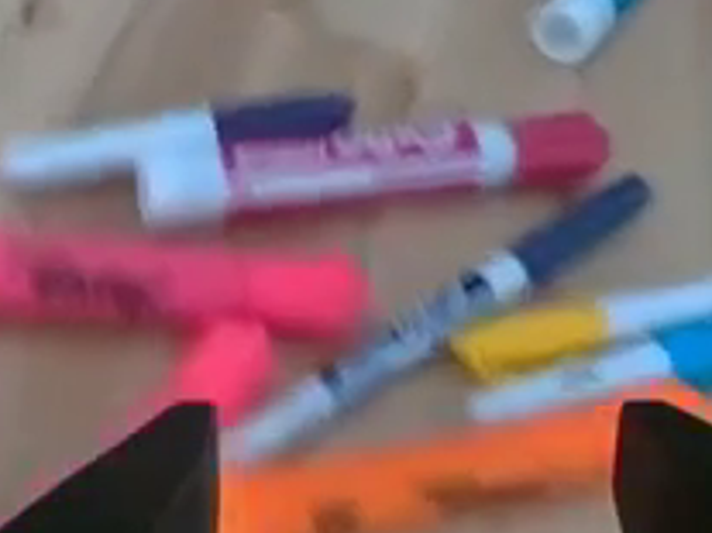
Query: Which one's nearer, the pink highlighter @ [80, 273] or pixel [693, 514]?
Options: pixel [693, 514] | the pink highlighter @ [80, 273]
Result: pixel [693, 514]
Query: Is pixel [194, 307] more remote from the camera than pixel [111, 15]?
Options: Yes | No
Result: No
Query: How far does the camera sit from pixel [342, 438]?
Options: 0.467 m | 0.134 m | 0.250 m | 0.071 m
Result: 0.250 m
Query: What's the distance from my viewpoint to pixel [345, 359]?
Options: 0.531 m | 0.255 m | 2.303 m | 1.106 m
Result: 0.255 m
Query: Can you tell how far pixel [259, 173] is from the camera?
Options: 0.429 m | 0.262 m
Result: 0.262 m
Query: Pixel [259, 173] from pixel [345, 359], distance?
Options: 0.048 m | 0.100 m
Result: 0.048 m
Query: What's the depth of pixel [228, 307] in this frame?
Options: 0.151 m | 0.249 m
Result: 0.249 m
